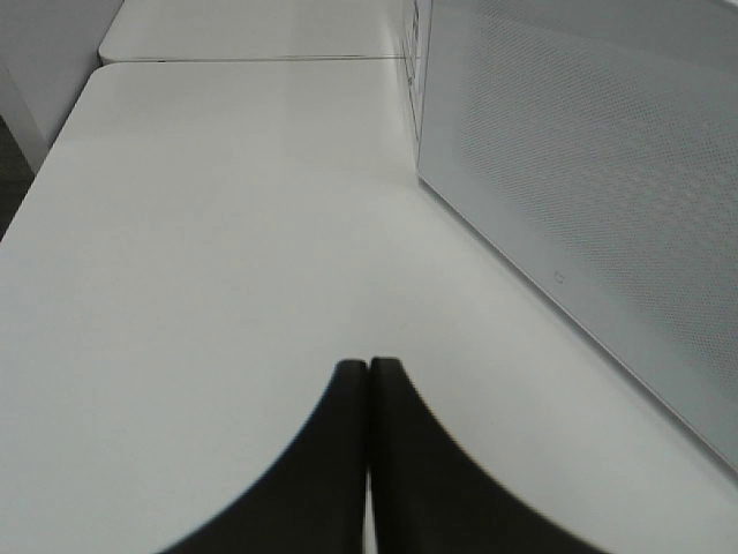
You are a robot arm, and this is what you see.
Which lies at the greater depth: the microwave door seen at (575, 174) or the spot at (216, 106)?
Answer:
spot at (216, 106)
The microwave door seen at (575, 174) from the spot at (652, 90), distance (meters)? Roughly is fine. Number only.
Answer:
0.08
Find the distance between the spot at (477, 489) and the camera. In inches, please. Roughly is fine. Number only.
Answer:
3
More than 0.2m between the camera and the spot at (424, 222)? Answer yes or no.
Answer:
Yes
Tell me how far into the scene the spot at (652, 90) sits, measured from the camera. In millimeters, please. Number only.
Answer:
295
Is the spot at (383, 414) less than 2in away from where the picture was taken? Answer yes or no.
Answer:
No
